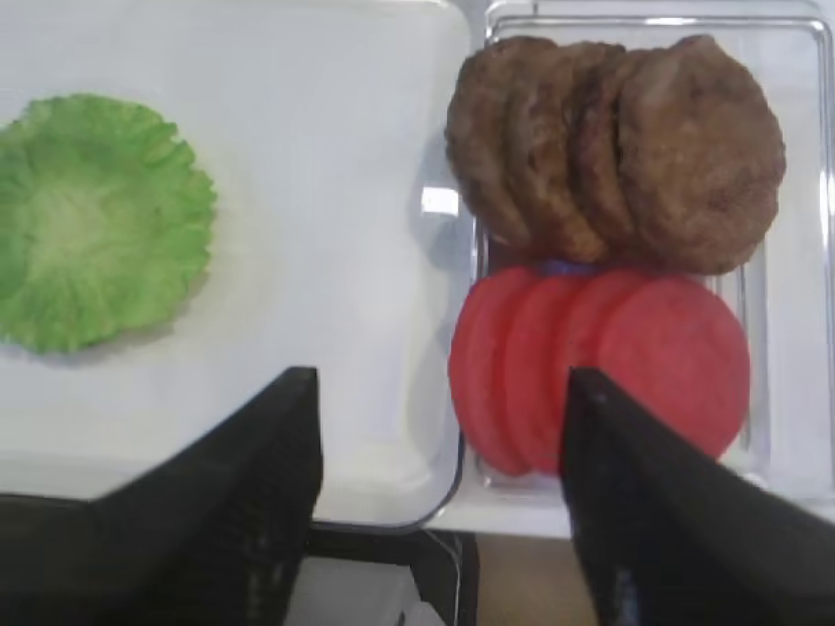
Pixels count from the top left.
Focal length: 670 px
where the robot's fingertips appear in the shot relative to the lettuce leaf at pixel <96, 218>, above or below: Below.
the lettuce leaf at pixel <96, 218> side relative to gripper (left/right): Left.
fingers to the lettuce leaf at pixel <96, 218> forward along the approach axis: 180 mm.
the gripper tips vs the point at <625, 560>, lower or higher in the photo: Higher.
